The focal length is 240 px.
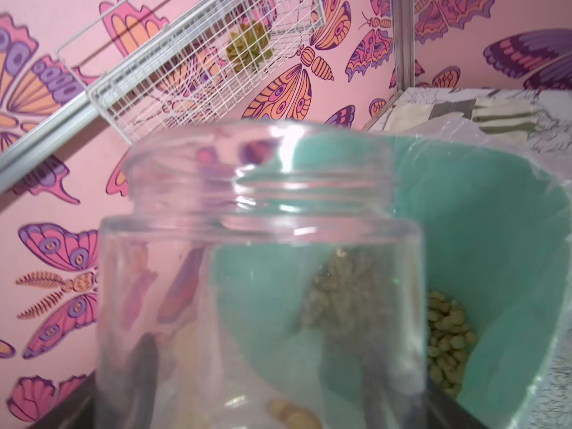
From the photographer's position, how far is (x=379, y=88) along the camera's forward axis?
0.697 metres

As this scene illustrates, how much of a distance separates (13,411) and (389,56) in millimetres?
1083

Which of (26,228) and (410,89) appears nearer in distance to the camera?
(26,228)

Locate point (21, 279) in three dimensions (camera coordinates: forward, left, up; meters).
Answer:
(0.326, 0.405, -0.093)

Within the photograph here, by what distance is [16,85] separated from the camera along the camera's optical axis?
0.261 metres

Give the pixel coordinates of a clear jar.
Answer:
[261, 260]

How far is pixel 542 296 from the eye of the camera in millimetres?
134

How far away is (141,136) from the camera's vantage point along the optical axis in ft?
1.208

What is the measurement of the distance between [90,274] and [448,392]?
1.784 feet

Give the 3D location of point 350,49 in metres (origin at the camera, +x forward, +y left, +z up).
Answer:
(0.582, -0.149, 0.364)

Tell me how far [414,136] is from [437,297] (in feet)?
0.769

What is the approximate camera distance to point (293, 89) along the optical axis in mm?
524

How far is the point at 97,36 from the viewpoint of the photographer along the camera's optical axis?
297 millimetres

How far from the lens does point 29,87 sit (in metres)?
0.269

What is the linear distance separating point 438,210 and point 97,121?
0.450 meters

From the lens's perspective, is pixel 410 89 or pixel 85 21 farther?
pixel 410 89

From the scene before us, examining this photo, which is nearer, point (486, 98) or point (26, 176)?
point (26, 176)

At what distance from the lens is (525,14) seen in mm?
504
